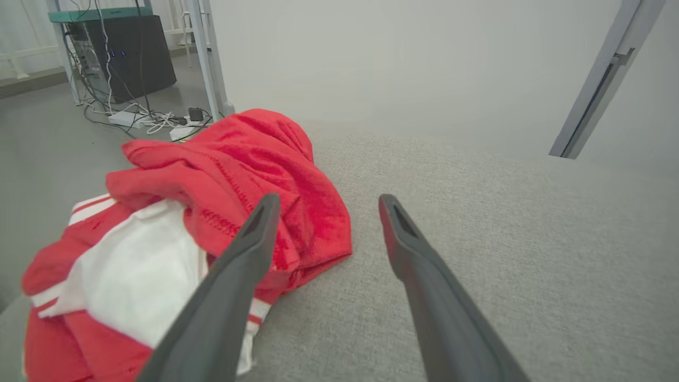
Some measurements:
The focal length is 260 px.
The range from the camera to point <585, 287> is 184 mm.
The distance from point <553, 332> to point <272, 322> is 182 mm.
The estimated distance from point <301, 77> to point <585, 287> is 760 mm.
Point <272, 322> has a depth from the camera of 169 mm.
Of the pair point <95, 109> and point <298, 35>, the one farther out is point <95, 109>.
